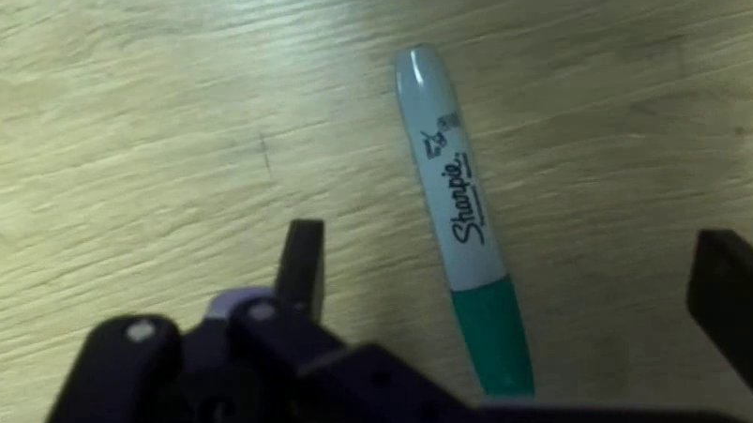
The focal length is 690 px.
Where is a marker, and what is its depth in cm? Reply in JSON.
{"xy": [483, 298], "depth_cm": 24.6}
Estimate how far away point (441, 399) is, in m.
0.088
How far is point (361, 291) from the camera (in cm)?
26.2
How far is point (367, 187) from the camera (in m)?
0.257
